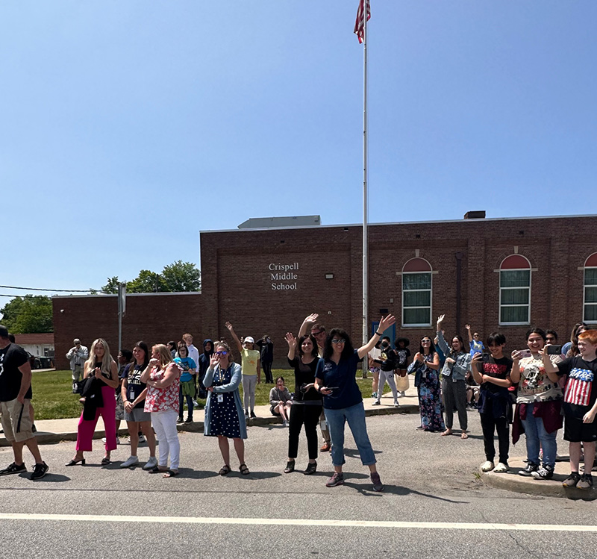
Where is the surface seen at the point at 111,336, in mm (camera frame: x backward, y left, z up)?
(-29969, 11260, -3416)

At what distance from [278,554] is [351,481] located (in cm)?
230

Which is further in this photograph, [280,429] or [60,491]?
[280,429]

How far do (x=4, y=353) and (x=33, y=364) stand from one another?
3919 cm

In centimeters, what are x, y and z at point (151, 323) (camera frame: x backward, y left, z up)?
(-2908, 857, -257)

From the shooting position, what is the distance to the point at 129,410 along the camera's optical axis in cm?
716

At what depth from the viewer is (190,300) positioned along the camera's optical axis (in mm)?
28906

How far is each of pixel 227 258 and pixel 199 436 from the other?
61.3 feet

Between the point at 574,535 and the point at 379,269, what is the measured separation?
2217 centimetres

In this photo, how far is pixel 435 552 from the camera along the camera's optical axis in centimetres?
400

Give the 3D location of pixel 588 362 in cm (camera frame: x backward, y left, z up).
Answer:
(-544, -317, -91)

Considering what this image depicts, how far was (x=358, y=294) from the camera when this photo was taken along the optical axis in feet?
85.9

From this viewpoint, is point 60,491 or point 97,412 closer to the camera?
point 60,491

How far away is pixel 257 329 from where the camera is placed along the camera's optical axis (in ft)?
88.7

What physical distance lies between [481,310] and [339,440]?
21245 mm

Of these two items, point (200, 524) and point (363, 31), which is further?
point (363, 31)

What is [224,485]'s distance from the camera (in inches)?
240

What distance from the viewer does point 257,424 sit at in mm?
10625

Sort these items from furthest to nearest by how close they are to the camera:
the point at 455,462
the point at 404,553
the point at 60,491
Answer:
1. the point at 455,462
2. the point at 60,491
3. the point at 404,553

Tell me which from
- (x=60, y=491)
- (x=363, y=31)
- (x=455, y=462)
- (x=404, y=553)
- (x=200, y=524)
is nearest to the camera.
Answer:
(x=404, y=553)

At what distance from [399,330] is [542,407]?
67.0 feet

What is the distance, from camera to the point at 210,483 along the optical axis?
617 cm

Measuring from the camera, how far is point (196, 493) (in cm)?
577
